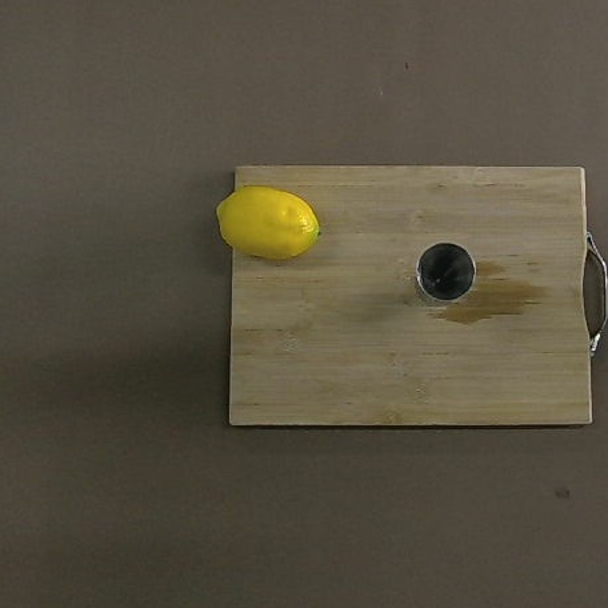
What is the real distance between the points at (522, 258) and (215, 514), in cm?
37.1
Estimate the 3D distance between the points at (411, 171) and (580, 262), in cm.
18.2
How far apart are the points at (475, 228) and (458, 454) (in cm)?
21.2
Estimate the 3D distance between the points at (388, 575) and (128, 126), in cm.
49.4
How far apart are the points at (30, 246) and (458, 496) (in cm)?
47.0
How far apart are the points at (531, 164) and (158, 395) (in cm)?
41.8
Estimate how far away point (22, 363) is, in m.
0.855
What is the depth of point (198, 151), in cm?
88.9
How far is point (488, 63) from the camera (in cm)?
90.5
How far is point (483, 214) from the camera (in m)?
0.869
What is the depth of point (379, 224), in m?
0.864
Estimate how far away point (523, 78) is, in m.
0.903
